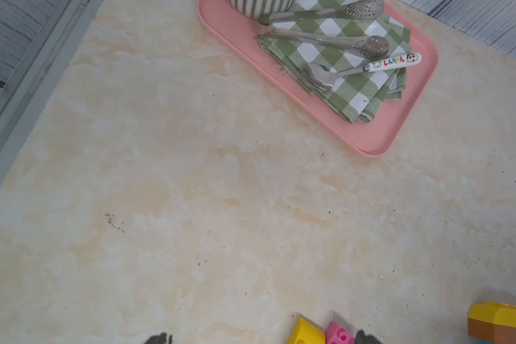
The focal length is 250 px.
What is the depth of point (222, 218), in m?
0.286
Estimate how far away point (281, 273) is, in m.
0.286
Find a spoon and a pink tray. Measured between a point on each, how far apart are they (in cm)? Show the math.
Spoon: at (368, 9), depth ≈ 33.5 cm
Pink tray: at (370, 139), depth ≈ 33.3 cm
Offset across the image ≈ 16.2 cm
Depth offset = 33.5 - 33.3 = 0.2 cm
Straight-line distance = sqrt(offset across the image^2 + depth offset^2) = sqrt(16.2^2 + 0.2^2) = 16.2 cm
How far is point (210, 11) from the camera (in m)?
0.327
